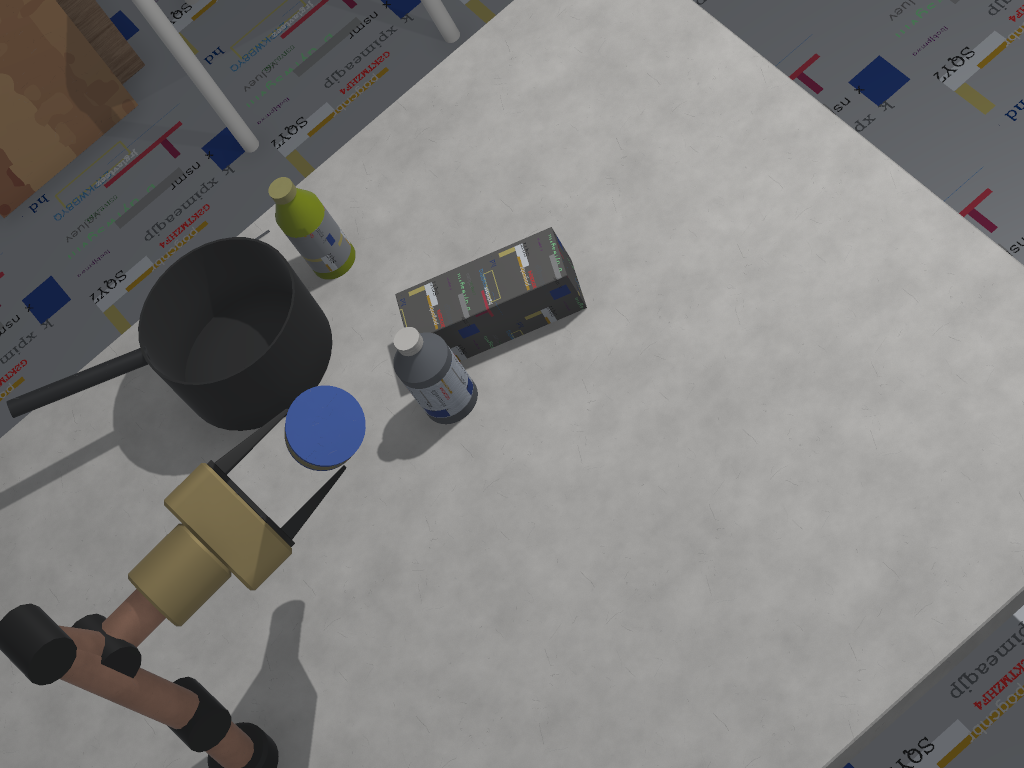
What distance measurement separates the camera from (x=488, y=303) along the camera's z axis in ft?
9.40

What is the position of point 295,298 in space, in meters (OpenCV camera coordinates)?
(-0.248, -0.098, 2.914)

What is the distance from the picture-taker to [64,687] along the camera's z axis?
2.89 metres

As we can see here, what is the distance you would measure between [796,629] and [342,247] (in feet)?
2.53

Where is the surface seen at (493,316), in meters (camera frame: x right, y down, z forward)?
(-0.021, -0.076, 2.874)

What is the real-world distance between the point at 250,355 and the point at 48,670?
2.322 feet

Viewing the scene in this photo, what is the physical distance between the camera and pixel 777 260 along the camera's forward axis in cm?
284.5

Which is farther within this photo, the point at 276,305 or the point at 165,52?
the point at 165,52

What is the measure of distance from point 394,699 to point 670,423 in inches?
16.72

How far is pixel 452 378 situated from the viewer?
2.83 meters

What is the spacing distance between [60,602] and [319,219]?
1.765 feet

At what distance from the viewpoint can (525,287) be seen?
285.7 cm

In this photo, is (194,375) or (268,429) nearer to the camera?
(268,429)

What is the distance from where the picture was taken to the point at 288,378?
293.5 cm

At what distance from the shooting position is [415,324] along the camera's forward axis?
288.5cm

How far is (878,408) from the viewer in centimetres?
270.4

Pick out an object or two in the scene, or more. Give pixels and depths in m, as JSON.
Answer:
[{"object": "bottle", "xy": [324, 428], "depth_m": 2.402}]
